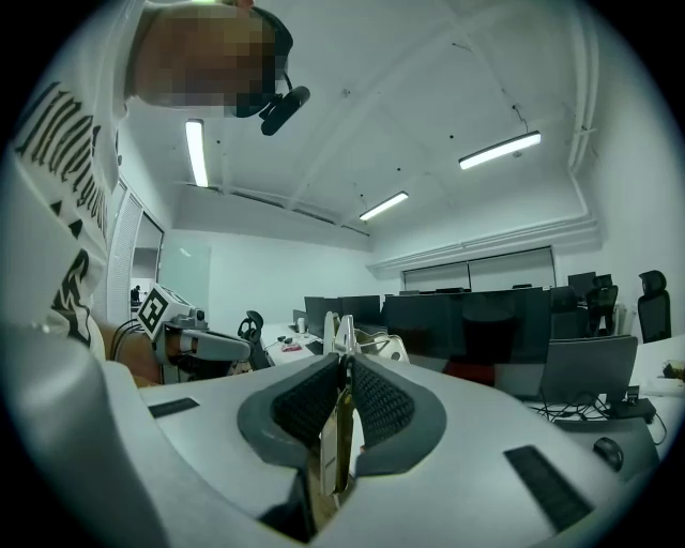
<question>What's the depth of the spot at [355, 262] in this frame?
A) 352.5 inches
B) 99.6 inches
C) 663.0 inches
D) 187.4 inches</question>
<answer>D</answer>
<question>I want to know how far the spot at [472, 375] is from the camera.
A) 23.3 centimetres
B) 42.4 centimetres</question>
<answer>B</answer>
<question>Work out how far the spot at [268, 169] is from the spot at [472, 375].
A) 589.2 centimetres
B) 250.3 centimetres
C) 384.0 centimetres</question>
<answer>C</answer>
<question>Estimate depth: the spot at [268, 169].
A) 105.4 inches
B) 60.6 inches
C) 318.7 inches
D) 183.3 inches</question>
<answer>A</answer>
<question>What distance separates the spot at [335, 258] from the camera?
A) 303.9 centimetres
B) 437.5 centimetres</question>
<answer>B</answer>
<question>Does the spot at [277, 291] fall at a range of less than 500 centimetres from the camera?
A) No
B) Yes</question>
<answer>B</answer>
